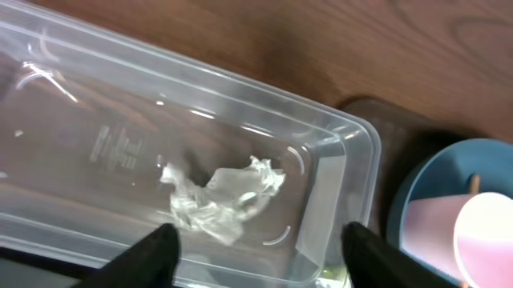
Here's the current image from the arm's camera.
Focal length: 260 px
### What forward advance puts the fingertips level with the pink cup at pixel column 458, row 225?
Still 0.079 m.

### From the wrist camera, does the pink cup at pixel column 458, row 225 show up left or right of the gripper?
Right, no doubt.

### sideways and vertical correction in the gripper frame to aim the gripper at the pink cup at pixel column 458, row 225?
The gripper should go 0.154 m right and 0.070 m down.

